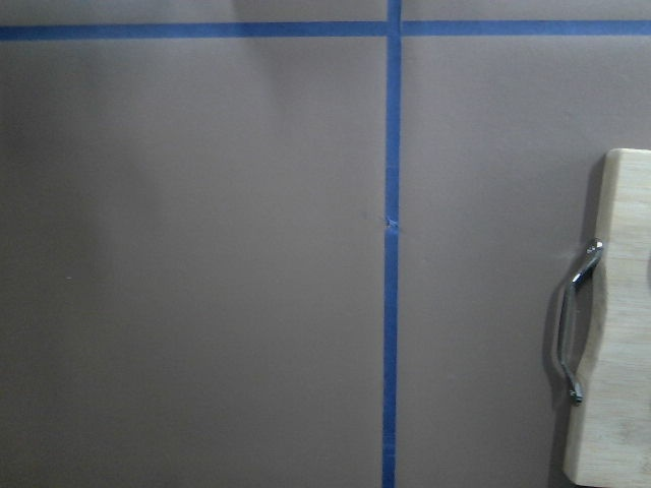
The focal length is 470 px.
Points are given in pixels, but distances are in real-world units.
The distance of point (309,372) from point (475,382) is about 12 centimetres.
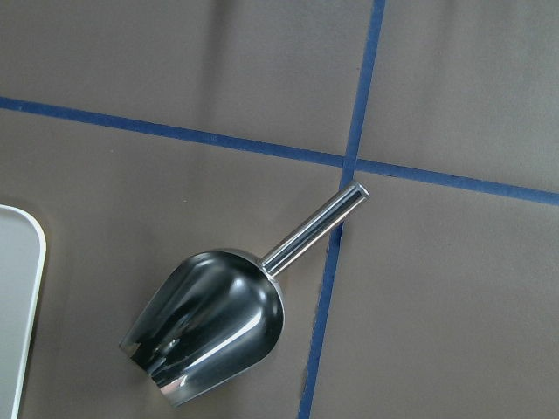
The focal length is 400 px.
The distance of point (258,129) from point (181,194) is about 9 centimetres.
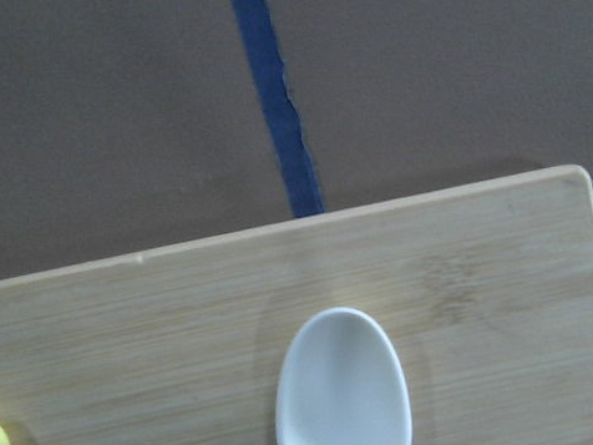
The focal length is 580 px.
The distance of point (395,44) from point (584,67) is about 6 centimetres.
